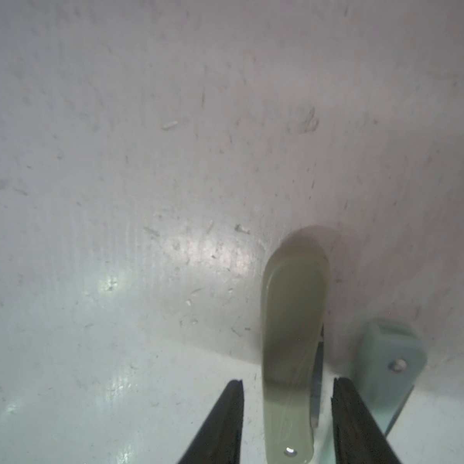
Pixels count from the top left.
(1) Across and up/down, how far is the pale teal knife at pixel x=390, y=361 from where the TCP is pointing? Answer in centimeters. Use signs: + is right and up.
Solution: [3.7, 1.4]
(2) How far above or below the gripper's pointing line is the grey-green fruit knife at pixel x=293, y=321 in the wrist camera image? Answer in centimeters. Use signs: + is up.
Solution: 2.8
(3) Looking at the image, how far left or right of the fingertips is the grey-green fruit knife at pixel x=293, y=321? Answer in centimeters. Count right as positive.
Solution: 0.4
